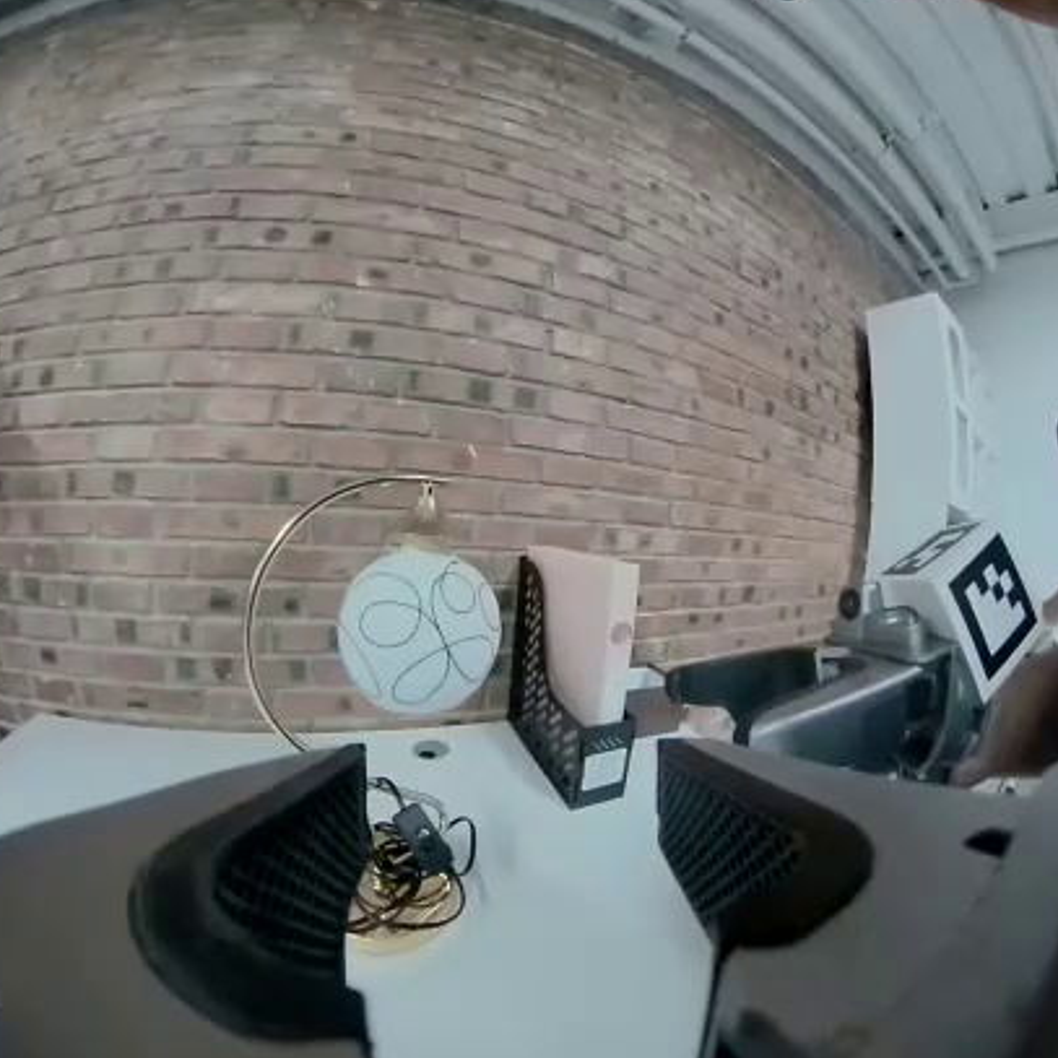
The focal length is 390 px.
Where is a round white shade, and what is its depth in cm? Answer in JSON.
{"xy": [417, 617], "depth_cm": 25.6}
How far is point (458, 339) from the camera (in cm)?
58.5
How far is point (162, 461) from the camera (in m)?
0.47
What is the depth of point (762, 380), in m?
0.81
